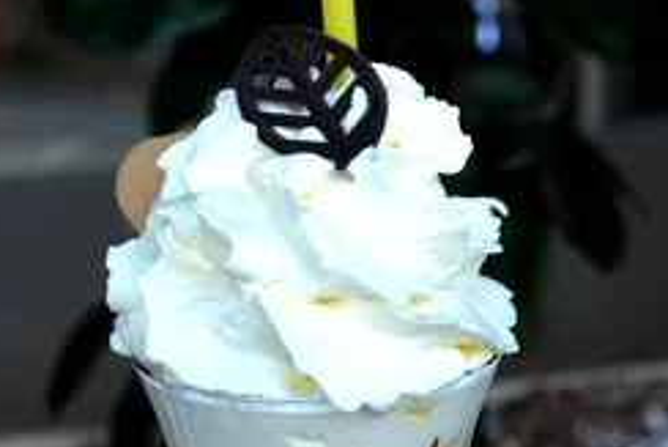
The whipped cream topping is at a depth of 641 mm.
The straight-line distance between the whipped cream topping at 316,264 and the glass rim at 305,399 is 31 mm.
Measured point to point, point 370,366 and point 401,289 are 19 mm apart.
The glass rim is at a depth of 634 mm.
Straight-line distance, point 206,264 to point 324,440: 49 mm.
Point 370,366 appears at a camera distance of 632 mm.
